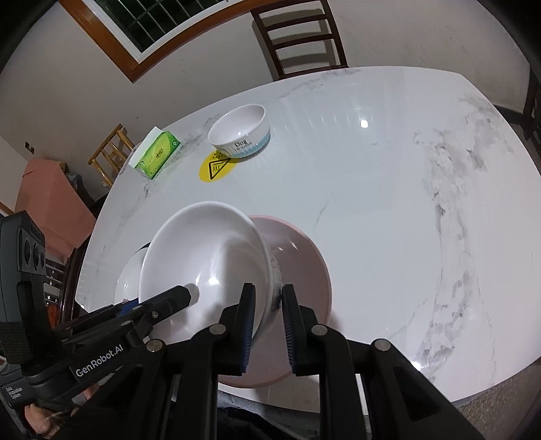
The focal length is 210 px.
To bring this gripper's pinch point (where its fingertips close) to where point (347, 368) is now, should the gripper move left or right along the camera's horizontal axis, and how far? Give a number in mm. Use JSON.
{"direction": "right", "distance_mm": 25}

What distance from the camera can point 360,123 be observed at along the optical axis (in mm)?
299

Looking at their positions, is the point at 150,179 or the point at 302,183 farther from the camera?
the point at 150,179

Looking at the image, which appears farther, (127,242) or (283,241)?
(127,242)

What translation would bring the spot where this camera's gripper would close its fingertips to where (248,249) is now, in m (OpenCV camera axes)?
(-0.015, -0.024, 0.031)

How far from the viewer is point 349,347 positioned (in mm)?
64

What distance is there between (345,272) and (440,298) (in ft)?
0.39

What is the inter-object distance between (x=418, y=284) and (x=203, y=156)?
0.46 metres

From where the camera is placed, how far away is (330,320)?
20.0cm

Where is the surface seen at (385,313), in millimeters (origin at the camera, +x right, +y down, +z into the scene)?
(123, 83, 179)

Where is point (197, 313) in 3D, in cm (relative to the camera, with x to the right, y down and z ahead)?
(-6.1, 7.0, 16.6)

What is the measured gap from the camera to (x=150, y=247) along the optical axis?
14.8 cm

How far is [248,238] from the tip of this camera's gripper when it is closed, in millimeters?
44

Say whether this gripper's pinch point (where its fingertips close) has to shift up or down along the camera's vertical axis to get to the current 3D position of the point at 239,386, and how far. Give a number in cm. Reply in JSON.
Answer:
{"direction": "down", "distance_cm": 8.1}

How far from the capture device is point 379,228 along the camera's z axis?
0.22 m

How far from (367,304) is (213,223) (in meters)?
0.17

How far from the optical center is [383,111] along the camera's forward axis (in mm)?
292

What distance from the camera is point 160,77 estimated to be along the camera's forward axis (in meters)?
0.86

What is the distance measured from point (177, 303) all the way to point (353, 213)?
0.22 metres

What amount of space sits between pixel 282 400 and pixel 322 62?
1.29 m

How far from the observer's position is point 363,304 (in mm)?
193

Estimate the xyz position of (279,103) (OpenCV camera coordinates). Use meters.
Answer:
(0.028, -0.305, 0.417)

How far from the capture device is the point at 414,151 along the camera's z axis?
0.24 meters

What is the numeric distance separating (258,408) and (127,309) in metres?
0.20

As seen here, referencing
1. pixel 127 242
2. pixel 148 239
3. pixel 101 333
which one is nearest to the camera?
pixel 101 333

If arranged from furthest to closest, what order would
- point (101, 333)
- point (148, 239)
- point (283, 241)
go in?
1. point (148, 239)
2. point (283, 241)
3. point (101, 333)

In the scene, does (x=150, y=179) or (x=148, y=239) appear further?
(x=150, y=179)
